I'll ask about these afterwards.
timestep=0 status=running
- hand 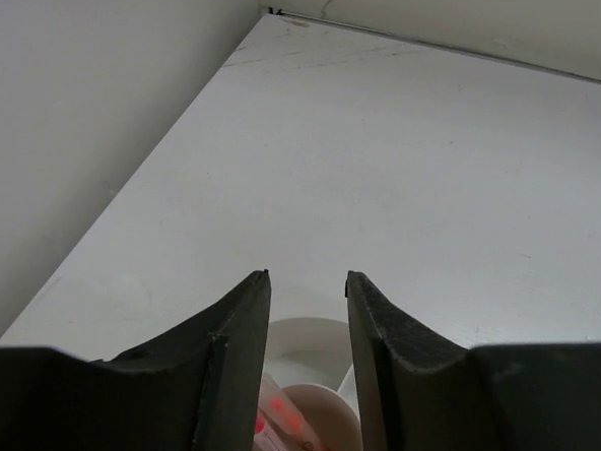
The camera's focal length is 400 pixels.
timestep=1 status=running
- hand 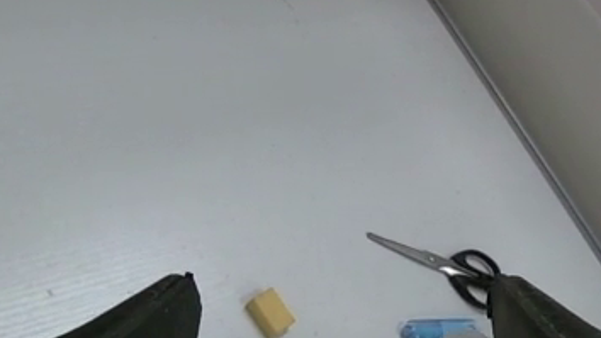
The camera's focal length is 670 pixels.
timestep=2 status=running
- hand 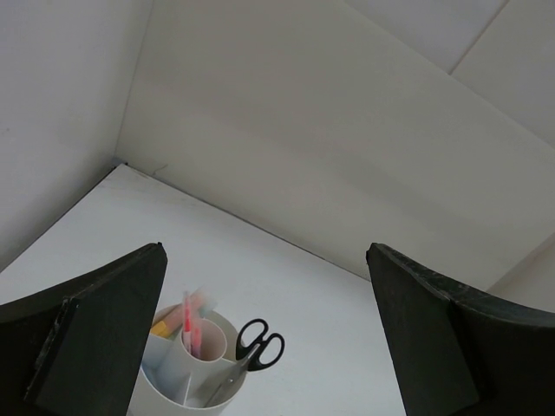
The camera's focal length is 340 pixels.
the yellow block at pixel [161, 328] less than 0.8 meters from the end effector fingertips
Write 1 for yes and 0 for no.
1
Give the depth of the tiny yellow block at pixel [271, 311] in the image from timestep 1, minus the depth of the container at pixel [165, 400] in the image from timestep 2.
0.129 meters.
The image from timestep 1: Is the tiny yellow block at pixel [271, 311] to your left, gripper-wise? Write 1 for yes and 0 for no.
1
